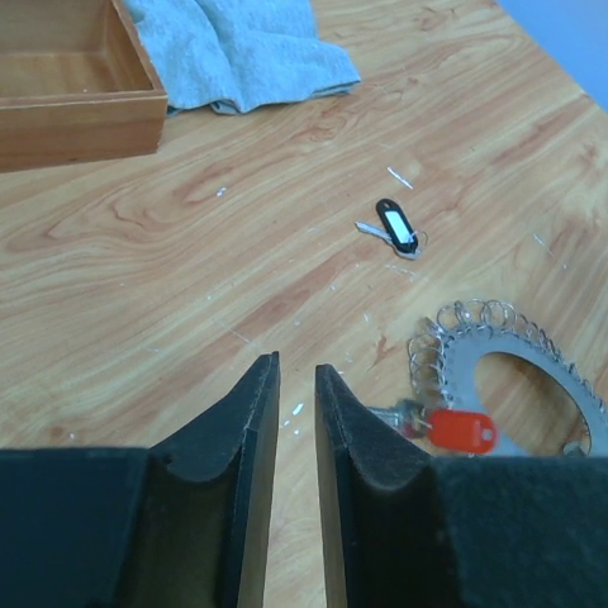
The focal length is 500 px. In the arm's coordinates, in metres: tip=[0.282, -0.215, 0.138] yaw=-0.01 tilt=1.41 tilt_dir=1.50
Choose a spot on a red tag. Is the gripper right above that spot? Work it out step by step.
Red tag: at (461, 431)
Spot straight below the gripper: (211, 459)
Gap right in the image ≈ 0.145 m
Gap up in the image ≈ 0.027 m
Image right, in the arm's axes = (cos(yaw), sin(yaw)) = (cos(-0.01), sin(-0.01)) = (1.000, -0.010)
Image up, in the arm's axes = (-sin(yaw), cos(yaw)) = (0.010, 1.000)
Move = gap right · image right + gap up · image up = 0.145 · (1.000, -0.010) + 0.027 · (0.010, 1.000) = (0.145, 0.026) m
Target = tip + move = (0.282, -0.215) + (0.145, 0.026) = (0.427, -0.189) m
Length of the move = √(0.145² + 0.026²) = 0.147 m
Lined up (within 0.02 m)? 0.147 ≥ 0.02, so no
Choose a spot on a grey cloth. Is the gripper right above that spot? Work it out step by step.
Grey cloth: at (228, 56)
Spot straight below the gripper: (211, 459)
Gap right in the image ≈ -0.025 m (measured parallel to the ground, though from here the point appears right of the landing spot)
Gap up in the image ≈ 0.282 m
Image right, in the arm's axes = (cos(yaw), sin(yaw)) = (cos(-0.01), sin(-0.01)) = (1.000, -0.010)
Image up, in the arm's axes = (-sin(yaw), cos(yaw)) = (0.010, 1.000)
Move = gap right · image right + gap up · image up = -0.025 · (1.000, -0.010) + 0.282 · (0.010, 1.000) = (-0.022, 0.282) m
Target = tip + move = (0.282, -0.215) + (-0.022, 0.282) = (0.260, 0.067) m
Length of the move = √((-0.022)² + 0.282²) = 0.283 m
Lined up (within 0.02 m)? 0.283 ≥ 0.02, so no
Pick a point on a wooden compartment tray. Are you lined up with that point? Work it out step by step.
Wooden compartment tray: at (88, 108)
Spot straight below the gripper: (211, 459)
Gap right in the image ≈ -0.097 m
Gap up in the image ≈ 0.165 m
Image right, in the arm's axes = (cos(yaw), sin(yaw)) = (cos(-0.01), sin(-0.01)) = (1.000, -0.010)
Image up, in the arm's axes = (-sin(yaw), cos(yaw)) = (0.010, 1.000)
Move = gap right · image right + gap up · image up = -0.097 · (1.000, -0.010) + 0.165 · (0.010, 1.000) = (-0.095, 0.166) m
Target = tip + move = (0.282, -0.215) + (-0.095, 0.166) = (0.187, -0.049) m
Length of the move = √((-0.095)² + 0.166²) = 0.191 m
Lined up (within 0.02 m)? 0.191 ≥ 0.02, so no
